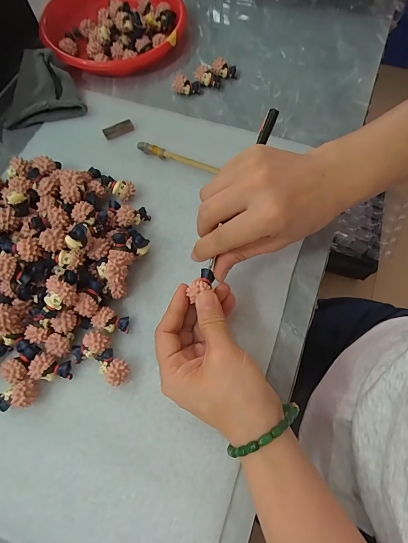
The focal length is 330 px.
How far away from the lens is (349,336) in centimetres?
43.0

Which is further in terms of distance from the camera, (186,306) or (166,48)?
(166,48)

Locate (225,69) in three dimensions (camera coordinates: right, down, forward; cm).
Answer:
(2.6, -24.2, 39.4)

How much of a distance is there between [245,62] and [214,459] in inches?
17.73

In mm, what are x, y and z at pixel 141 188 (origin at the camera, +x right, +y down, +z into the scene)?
(-64, -86, 348)

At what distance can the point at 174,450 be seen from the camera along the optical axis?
0.836 ft

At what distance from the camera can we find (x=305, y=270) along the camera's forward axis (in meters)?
0.306

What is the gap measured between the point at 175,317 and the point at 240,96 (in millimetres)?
293

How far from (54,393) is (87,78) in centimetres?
36.8

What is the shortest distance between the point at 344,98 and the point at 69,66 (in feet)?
1.087

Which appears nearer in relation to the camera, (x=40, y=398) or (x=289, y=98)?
(x=40, y=398)

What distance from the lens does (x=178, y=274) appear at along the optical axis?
311 mm

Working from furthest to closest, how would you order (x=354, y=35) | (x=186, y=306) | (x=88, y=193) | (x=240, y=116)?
(x=354, y=35) → (x=240, y=116) → (x=88, y=193) → (x=186, y=306)

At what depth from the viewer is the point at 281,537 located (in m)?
0.198

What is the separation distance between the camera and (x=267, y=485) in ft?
0.675

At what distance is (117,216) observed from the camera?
12.37 inches

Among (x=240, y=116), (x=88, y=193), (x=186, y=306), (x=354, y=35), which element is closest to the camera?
(x=186, y=306)

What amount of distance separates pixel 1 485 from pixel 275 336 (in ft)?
0.763

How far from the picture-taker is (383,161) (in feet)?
0.771

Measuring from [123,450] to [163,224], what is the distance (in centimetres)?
19.6

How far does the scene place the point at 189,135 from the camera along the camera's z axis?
372 mm

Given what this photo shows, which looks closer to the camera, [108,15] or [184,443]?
[184,443]

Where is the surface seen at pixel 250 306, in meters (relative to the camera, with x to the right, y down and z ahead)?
(0.042, 0.030, 0.293)
